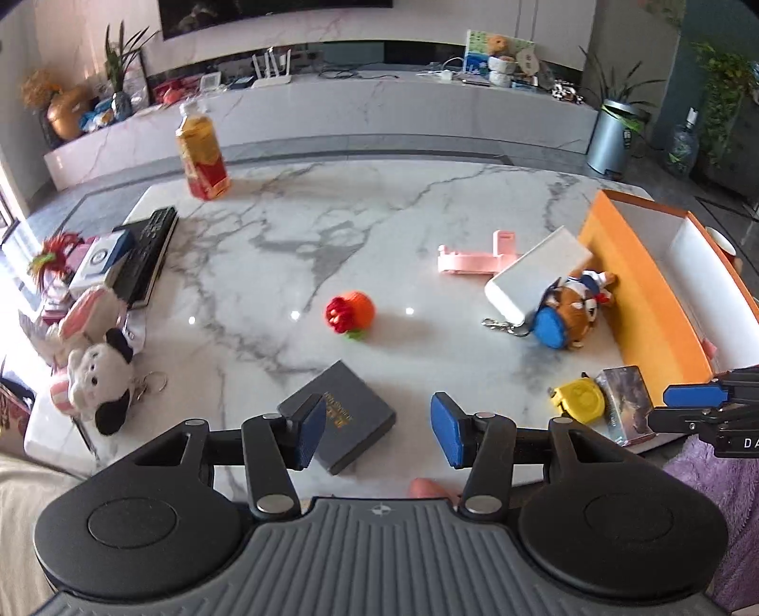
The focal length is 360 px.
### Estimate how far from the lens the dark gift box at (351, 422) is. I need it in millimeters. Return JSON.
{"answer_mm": 284}

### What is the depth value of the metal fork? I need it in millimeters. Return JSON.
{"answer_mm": null}

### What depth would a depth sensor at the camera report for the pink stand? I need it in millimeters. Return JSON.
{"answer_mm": 411}

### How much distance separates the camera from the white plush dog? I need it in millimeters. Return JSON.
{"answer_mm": 260}

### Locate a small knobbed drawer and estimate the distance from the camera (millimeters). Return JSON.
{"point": null, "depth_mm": null}

